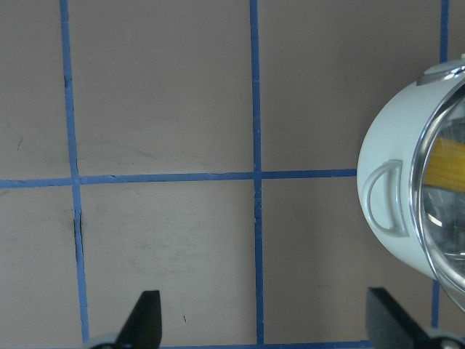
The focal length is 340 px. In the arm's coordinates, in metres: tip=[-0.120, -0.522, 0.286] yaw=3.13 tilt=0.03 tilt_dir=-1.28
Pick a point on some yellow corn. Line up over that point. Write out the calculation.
Yellow corn: pixel (445, 174)
Spot straight below the gripper: (246, 203)
Error right in the image ≈ 0.208 m
Error up in the image ≈ 0.043 m
Image right, in the arm's axes = (cos(yaw), sin(yaw)) = (cos(3.13), sin(3.13)) = (-1.000, 0.012)
Image up, in the arm's axes = (-sin(yaw), cos(yaw)) = (-0.012, -1.000)
Move = error right × image right + error up × image up = 0.208 × (-1.000, 0.012) + 0.043 × (-0.012, -1.000) = (-0.209, -0.041) m
Goal = tip + move = (-0.120, -0.522) + (-0.209, -0.041) = (-0.329, -0.563) m
Length of the move = √((-0.209)² + (-0.041)²) = 0.213 m
Lined up to begin with (within 0.02 m)? 0.213 ≥ 0.02, so no
